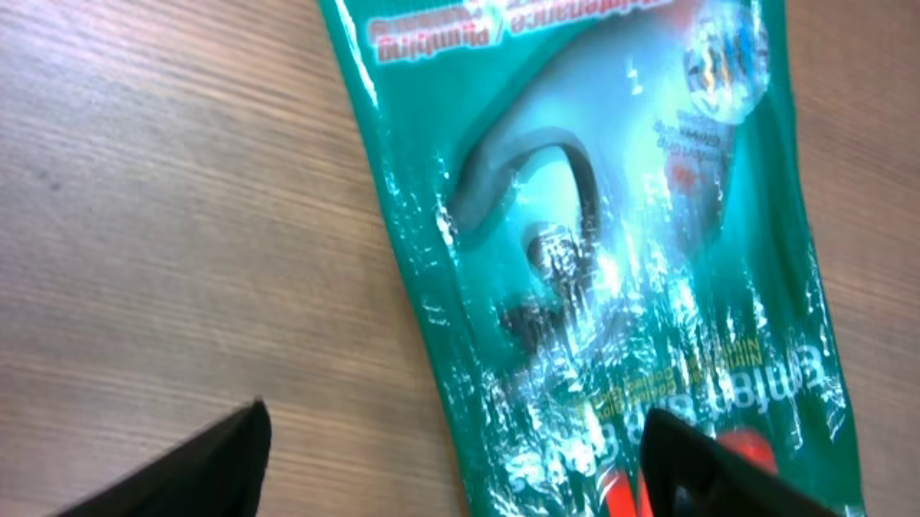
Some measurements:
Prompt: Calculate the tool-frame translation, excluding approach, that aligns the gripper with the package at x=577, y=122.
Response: right 3.6 centimetres, then up 5.0 centimetres

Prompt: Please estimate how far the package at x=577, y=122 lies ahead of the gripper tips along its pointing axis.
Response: roughly 7.3 centimetres

